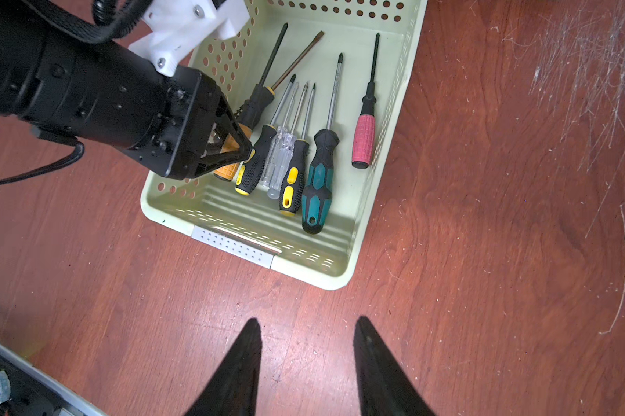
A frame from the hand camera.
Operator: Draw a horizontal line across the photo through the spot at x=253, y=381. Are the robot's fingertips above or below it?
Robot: Above
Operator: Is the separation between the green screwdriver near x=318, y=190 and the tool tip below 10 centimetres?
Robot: No
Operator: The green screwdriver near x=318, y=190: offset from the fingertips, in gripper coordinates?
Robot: Right by 0.3 centimetres, down by 2.7 centimetres and forward by 17.4 centimetres
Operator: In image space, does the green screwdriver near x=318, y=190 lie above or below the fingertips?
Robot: Above
